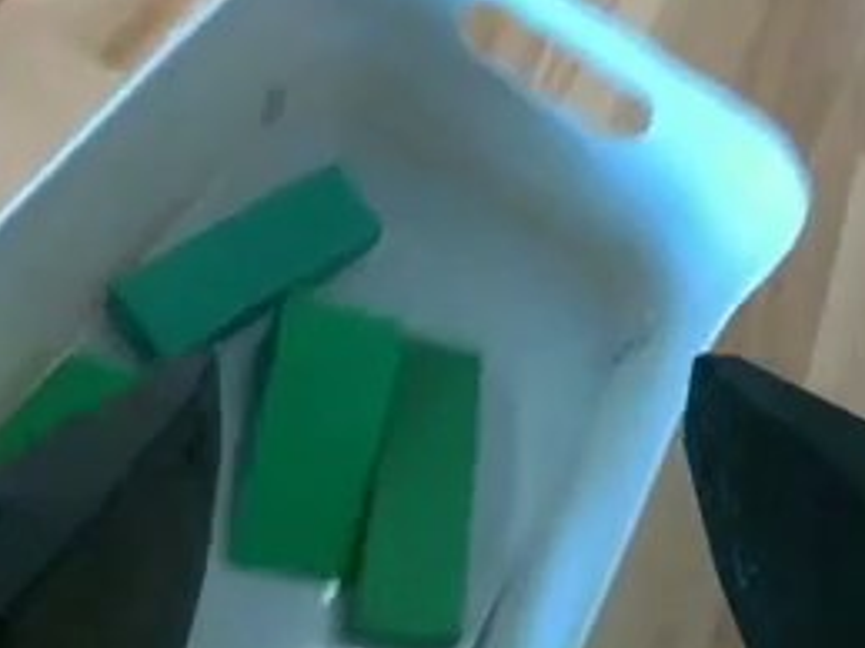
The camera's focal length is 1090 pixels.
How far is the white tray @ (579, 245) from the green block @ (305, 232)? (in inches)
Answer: 3.3 in.
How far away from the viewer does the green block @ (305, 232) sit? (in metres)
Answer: 0.289 m.
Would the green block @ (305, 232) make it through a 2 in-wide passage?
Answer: Yes.
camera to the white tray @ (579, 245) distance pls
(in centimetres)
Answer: 31.8 cm.
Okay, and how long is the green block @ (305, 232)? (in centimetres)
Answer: 7.3 cm.
